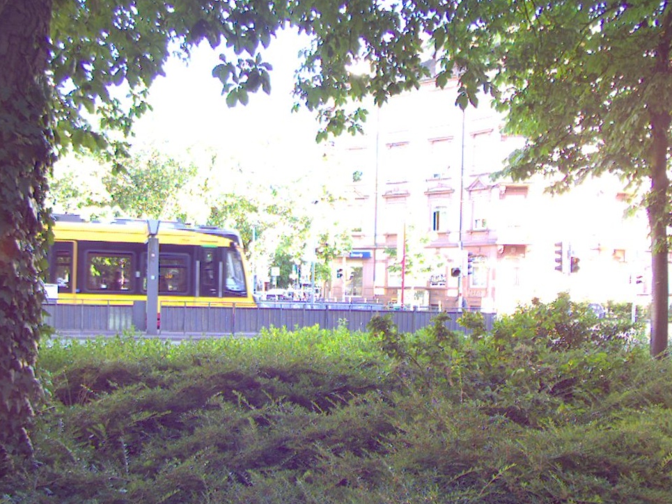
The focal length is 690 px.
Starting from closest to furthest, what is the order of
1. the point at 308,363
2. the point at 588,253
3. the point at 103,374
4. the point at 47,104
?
the point at 47,104, the point at 103,374, the point at 308,363, the point at 588,253

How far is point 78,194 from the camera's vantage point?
115 ft

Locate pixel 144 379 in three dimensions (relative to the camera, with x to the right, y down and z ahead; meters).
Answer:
(-1.57, 1.01, 5.44)

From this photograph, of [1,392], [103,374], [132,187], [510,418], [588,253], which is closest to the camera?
[1,392]

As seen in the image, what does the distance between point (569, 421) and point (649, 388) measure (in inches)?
59.2

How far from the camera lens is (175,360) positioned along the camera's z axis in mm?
5951

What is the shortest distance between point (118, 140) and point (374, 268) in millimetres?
44886

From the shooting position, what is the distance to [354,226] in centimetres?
5250

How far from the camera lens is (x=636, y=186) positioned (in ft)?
33.6

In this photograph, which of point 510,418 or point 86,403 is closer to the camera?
point 86,403

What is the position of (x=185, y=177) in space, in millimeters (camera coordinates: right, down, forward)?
(-7640, -3629, 34282)

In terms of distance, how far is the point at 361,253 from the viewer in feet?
171

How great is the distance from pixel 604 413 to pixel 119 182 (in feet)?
116

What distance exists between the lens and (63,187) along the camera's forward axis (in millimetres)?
41457

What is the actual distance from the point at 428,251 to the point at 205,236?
84.6ft

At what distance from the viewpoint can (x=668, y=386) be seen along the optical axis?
19.9 feet

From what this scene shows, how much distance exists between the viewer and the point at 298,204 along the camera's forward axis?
125 feet

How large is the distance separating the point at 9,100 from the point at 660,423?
4.07 metres

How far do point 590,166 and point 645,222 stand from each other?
183 centimetres

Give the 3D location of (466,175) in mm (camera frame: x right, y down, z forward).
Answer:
(8662, -4880, 48044)

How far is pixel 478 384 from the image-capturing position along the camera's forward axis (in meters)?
5.63

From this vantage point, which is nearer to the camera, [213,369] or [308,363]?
[213,369]

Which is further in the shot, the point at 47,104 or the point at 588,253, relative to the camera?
the point at 588,253
